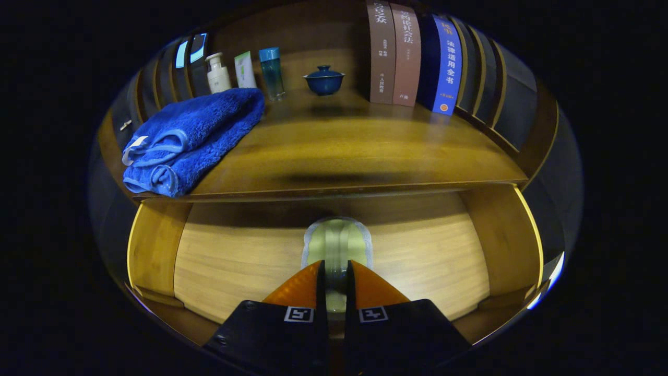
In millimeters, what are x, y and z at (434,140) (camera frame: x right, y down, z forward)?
(101, -66, 150)

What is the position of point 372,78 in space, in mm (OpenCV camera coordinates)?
(50, -193, 188)

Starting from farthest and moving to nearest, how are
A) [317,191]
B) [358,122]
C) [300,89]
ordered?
[300,89], [358,122], [317,191]

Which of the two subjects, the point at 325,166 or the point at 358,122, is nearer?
the point at 325,166

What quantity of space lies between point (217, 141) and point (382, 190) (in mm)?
155

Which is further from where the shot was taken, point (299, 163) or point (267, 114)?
point (267, 114)

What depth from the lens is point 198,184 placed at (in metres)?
0.12

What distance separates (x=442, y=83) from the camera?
0.536 ft

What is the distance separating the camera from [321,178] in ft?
0.38

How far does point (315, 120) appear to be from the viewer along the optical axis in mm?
180

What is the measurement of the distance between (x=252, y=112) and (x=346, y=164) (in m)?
0.15

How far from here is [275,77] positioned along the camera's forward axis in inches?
8.58

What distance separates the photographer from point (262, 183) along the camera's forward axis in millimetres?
114

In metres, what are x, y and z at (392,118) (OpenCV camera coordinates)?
(0.068, -0.109, 0.184)

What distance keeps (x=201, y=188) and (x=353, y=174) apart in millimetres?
128

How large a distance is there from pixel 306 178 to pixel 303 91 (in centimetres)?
29.7

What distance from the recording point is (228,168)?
5.02 inches

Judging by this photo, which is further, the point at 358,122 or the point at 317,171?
the point at 358,122

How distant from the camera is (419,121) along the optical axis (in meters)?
0.18

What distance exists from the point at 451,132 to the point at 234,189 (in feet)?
0.79

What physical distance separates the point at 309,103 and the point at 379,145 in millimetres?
168

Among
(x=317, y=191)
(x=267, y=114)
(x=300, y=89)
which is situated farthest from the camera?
(x=300, y=89)

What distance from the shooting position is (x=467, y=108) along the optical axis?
195 mm
